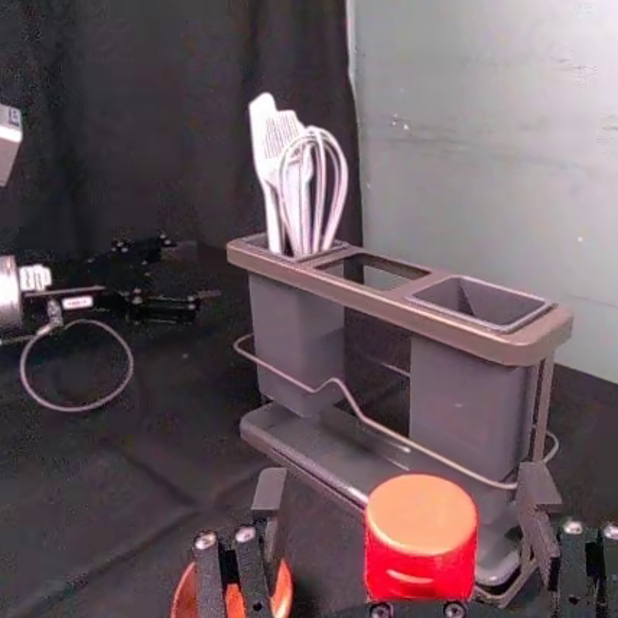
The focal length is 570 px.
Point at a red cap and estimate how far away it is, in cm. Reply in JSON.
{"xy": [420, 517], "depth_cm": 14.3}
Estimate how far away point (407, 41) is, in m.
0.921
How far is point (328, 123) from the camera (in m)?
1.010
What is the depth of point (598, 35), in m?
0.729
